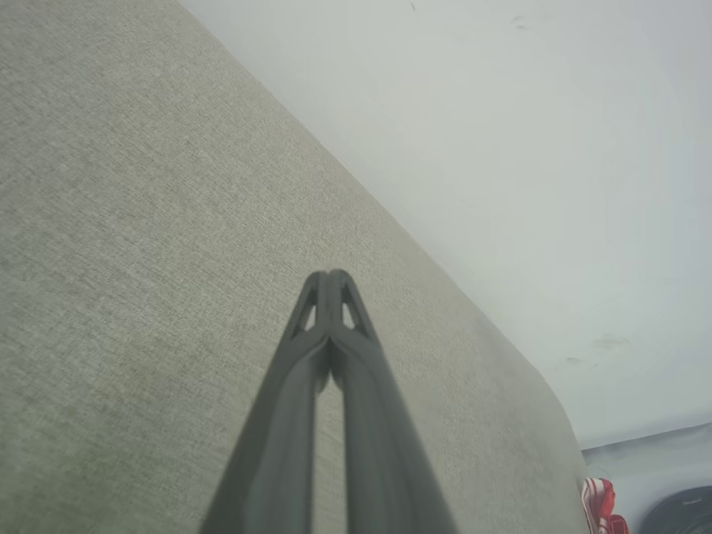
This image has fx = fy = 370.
I'm trying to figure out how much farther back the point at [283, 285] is than the point at [12, 407]. Any idea? Reply in plain English.

by 0.124 meters

I'm trying to figure out how much farther back the point at [380, 286] is than the point at [22, 18]. Any idea? Reply in plain English.

by 0.151 meters

I'm trying to figure out how much farther back the garment at [598, 502] is than the point at [179, 30]. Any idea? Reply in plain English.

by 0.189 meters

What's the camera depth reading for the point at [101, 286]? Reply in plain English.

Looks like 0.156 meters.

Now find how far the garment at [598, 502] is from the point at [26, 142]. Reply in plain English.

Roughly 0.702 meters in a straight line.

how far between the point at [22, 18] and the point at [283, 285]
Reply in plain English.

My estimate is 0.216 meters.

